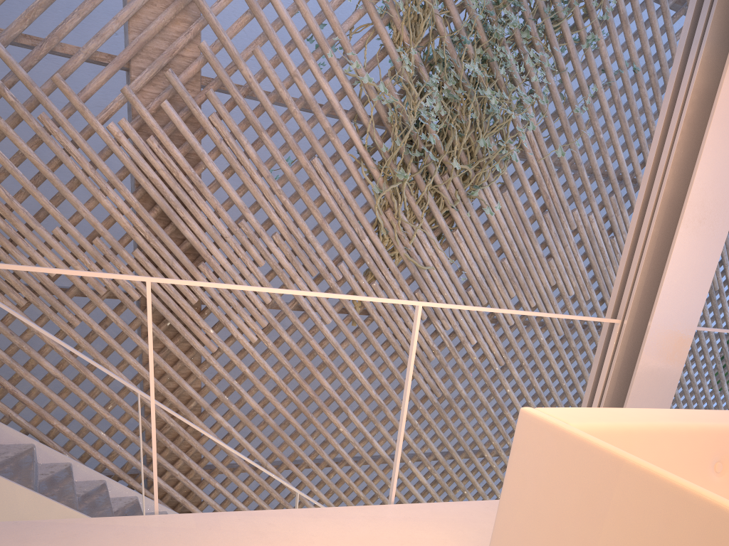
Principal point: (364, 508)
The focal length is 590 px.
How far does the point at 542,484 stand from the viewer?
3.35 feet

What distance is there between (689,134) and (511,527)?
101 cm

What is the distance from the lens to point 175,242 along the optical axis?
2.36 m

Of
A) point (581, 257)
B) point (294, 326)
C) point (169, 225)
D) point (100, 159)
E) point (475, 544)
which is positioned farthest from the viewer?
point (581, 257)

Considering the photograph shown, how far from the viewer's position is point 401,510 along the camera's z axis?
145cm

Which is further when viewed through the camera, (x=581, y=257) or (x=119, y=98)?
(x=581, y=257)

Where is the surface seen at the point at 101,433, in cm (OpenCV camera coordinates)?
(-110, -31, 245)

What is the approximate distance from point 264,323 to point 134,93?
0.90 meters

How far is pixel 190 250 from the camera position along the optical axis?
2396 millimetres

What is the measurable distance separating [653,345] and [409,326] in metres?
1.61

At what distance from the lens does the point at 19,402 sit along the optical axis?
2.33m

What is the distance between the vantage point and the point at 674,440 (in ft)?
3.51

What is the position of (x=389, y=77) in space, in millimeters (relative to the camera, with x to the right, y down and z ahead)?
(103, -1766, 2397)

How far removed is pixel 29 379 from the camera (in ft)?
7.39

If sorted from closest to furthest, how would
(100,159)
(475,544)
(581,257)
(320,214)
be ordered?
(475,544) → (100,159) → (320,214) → (581,257)

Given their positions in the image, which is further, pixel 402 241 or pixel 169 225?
pixel 402 241

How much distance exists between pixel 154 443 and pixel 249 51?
6.02 ft

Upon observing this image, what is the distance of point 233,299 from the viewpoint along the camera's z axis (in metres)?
2.46

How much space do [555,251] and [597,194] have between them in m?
0.40

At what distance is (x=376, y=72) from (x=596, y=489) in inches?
150

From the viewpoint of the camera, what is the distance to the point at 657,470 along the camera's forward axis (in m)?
0.80

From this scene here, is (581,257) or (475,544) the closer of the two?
(475,544)

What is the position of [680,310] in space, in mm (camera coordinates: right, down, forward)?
(767, -480, 1420)
